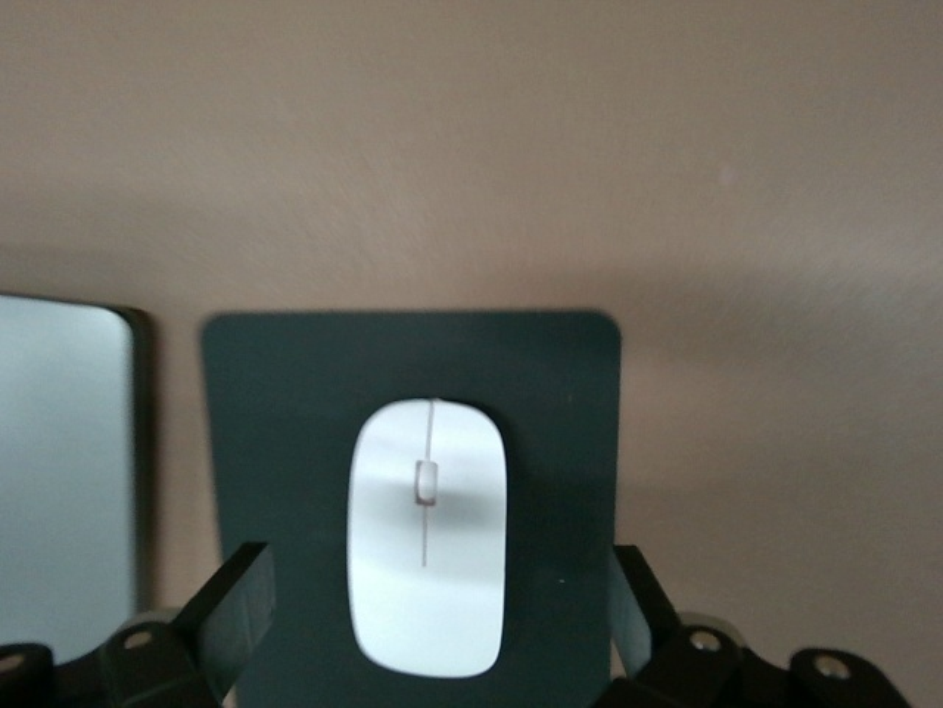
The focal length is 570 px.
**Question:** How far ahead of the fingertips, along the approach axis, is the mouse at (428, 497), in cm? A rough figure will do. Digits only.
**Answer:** 5

